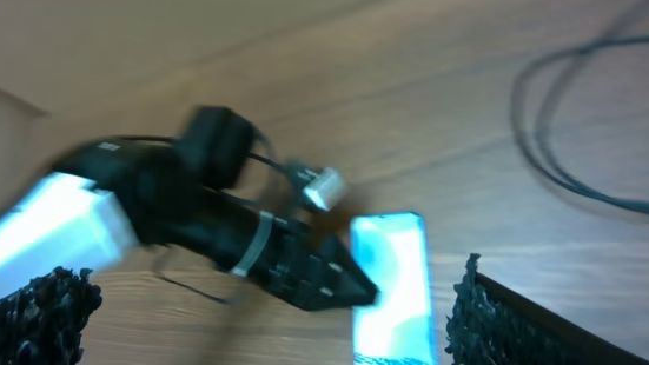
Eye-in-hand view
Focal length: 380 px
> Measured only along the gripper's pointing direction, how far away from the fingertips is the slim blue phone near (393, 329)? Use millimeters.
About 197 millimeters.
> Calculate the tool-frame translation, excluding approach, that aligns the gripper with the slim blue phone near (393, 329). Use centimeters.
Move the gripper 11.6 centimeters to the right and 24.3 centimeters down.
